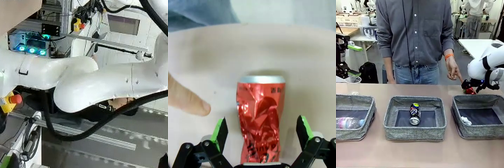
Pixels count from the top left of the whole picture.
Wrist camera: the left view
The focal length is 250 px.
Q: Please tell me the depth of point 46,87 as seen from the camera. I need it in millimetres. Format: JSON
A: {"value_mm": 860}
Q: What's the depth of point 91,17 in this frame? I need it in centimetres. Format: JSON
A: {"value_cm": 225.7}
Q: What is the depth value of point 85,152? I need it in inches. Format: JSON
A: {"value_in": 131.7}
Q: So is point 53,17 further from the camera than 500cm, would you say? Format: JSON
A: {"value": false}
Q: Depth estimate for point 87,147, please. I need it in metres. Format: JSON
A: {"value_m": 3.410}
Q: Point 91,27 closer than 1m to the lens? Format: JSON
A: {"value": false}
